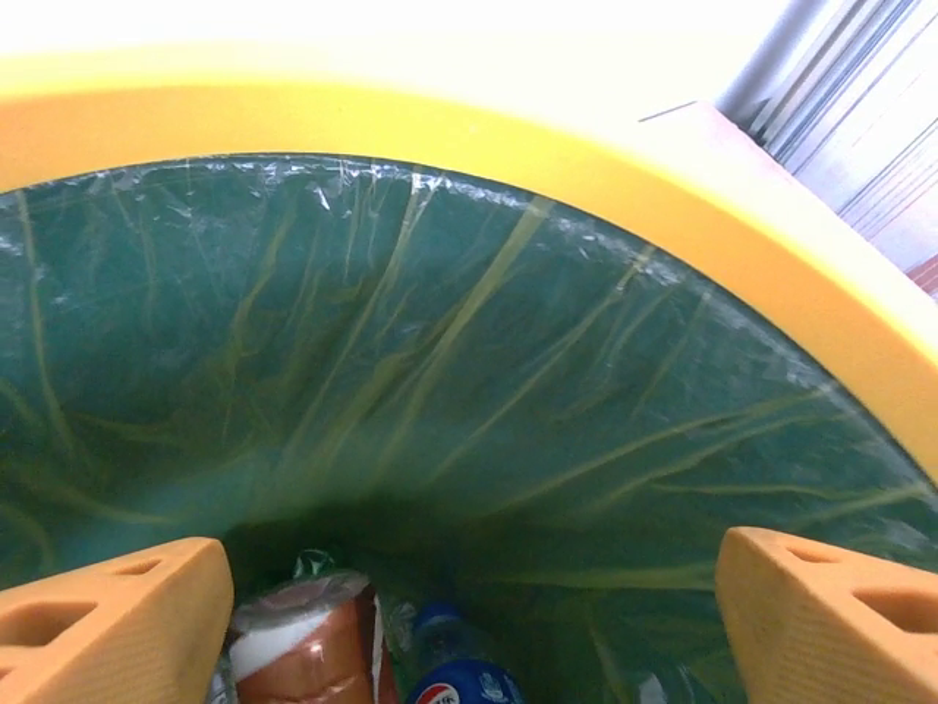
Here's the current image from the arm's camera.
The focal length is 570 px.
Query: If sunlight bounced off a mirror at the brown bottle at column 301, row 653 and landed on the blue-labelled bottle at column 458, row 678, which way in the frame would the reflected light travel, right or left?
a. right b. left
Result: a.
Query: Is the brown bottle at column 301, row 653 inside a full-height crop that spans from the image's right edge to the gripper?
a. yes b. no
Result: b.
